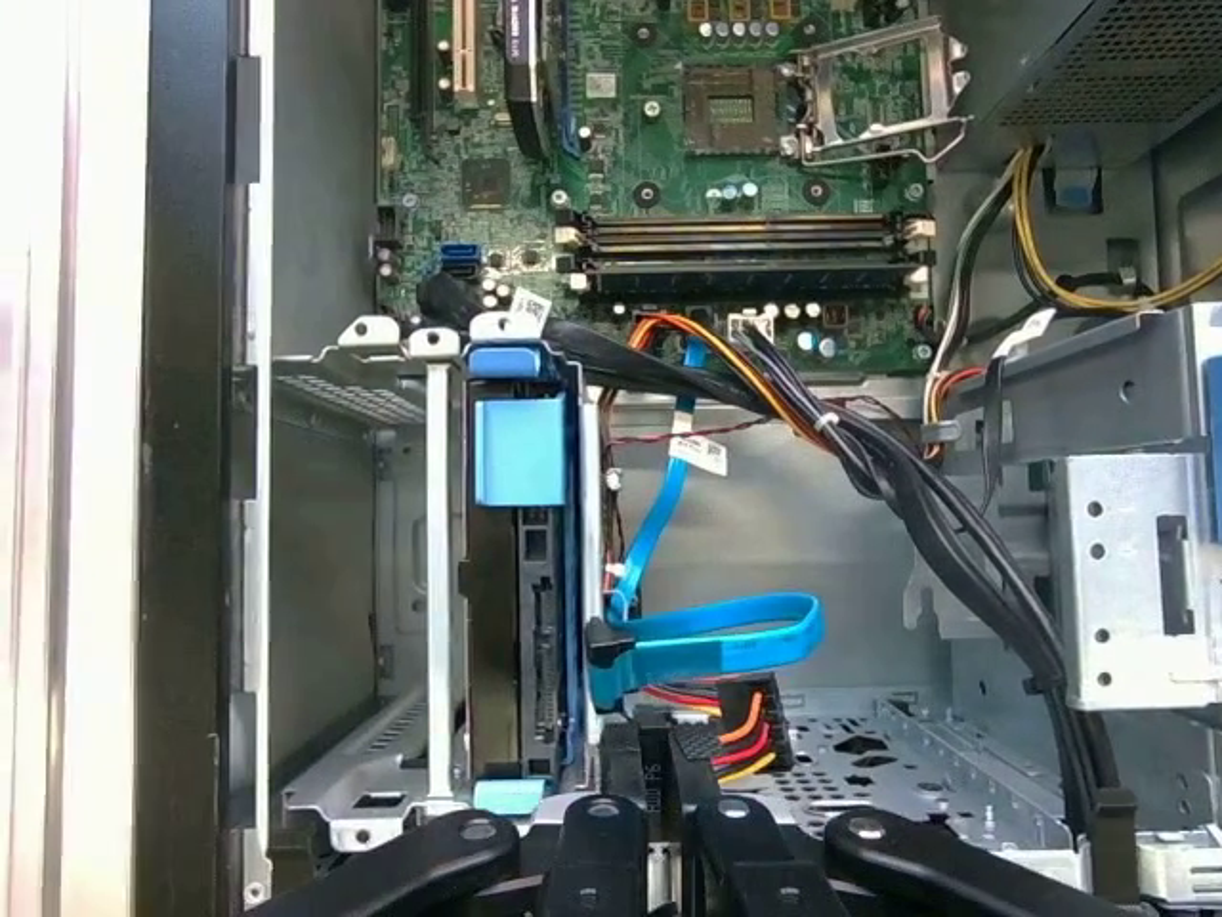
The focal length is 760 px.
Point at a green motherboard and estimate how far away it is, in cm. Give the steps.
Location: (673, 104)
Edge pixels: (380, 187), (927, 187)
Size in the image = 927 - 380 = 547 px
True size ~ 24.2 cm
Distance = focal length * true size / size in the image = 760 * 24.2 / 547 = 33.6 cm
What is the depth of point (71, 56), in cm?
36.3
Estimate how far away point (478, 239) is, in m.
0.33
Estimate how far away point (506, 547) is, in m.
0.19
